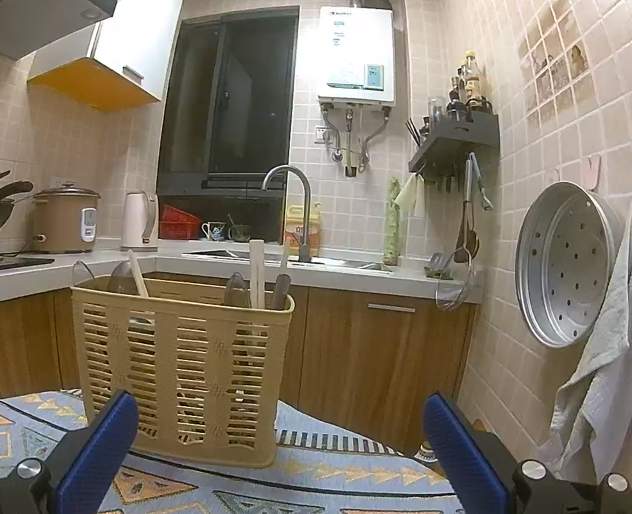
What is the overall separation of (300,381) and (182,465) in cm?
84.4

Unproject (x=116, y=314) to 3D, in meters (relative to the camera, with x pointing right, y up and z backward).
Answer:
(-0.156, -0.042, -0.241)

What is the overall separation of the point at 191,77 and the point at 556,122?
1808 millimetres

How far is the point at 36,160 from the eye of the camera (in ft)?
3.419

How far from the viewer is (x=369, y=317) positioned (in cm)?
102.9

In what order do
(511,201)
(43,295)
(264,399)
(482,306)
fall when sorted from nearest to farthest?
(264,399) < (43,295) < (511,201) < (482,306)

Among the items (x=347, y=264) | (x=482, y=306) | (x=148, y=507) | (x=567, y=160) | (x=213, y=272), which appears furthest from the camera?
(x=347, y=264)

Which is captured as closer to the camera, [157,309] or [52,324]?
[157,309]

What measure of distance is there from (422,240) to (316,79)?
926 millimetres

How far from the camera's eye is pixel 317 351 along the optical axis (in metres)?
1.049

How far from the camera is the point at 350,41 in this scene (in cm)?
142.6

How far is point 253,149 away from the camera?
1.689 meters

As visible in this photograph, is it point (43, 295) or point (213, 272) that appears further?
point (213, 272)

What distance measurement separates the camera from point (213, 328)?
9.79 inches

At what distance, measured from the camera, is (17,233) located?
38.19 inches

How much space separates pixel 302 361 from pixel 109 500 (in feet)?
2.933

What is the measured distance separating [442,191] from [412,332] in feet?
2.130

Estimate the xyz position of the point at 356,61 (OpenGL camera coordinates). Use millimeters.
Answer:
(203, 902, -1430)

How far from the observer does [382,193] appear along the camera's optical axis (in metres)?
1.583

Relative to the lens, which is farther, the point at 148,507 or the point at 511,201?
the point at 511,201

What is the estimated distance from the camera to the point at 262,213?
1692 millimetres

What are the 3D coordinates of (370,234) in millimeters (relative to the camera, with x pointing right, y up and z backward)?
(249, 104, -1596)

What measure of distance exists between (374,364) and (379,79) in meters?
1.197
